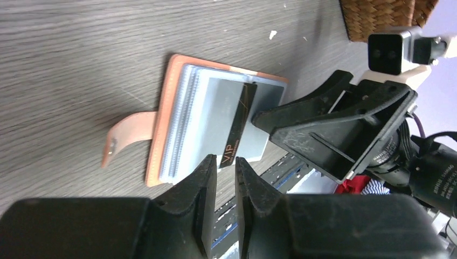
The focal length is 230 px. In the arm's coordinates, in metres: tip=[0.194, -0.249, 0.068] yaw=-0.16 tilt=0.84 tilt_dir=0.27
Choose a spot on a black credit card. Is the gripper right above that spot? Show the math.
Black credit card: at (249, 87)
Spot straight below the gripper: (183, 133)
Error right in the image ≈ 0.074 m
Error up in the image ≈ 0.016 m
Image right, in the arm's axes = (cos(yaw), sin(yaw)) = (cos(-0.16), sin(-0.16)) = (0.987, -0.159)
Image up, in the arm's axes = (-sin(yaw), cos(yaw)) = (0.159, 0.987)
Move = error right · image right + error up · image up = 0.074 · (0.987, -0.159) + 0.016 · (0.159, 0.987) = (0.076, 0.004) m
New position = tip + move = (0.194, -0.249) + (0.076, 0.004) = (0.270, -0.245) m
Length of the move = √(0.076² + 0.004²) = 0.076 m
Lined up (within 0.02 m)? 0.076 ≥ 0.02, so no
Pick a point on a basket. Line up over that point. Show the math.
Basket: at (370, 15)
Spot straight below the gripper: (183, 133)
Error right in the image ≈ 0.256 m
Error up in the image ≈ 0.067 m
Image right, in the arm's axes = (cos(yaw), sin(yaw)) = (cos(-0.16), sin(-0.16)) = (0.987, -0.159)
Image up, in the arm's axes = (-sin(yaw), cos(yaw)) = (0.159, 0.987)
Move = error right · image right + error up · image up = 0.256 · (0.987, -0.159) + 0.067 · (0.159, 0.987) = (0.263, 0.025) m
New position = tip + move = (0.194, -0.249) + (0.263, 0.025) = (0.457, -0.224) m
Length of the move = √(0.263² + 0.025²) = 0.264 m
Lined up already (within 0.02 m)? 0.264 ≥ 0.02, so no
